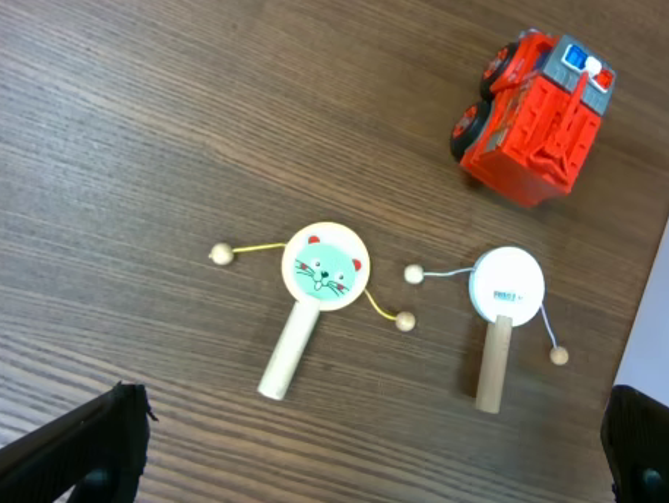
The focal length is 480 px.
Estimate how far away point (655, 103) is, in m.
0.337
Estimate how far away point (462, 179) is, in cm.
29.9
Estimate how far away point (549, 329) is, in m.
0.311
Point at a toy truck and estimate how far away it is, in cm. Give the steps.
Position in the image: (522, 136)
Edges: (495, 190), (575, 40)
Size in pixels = √((575 - 495)² + (190 - 40)²) = 170 px
Actual size ≈ 8.6 cm
Distance = focal length × actual size / size in pixels = 480 × 8.6 / 170 = 24.3 cm
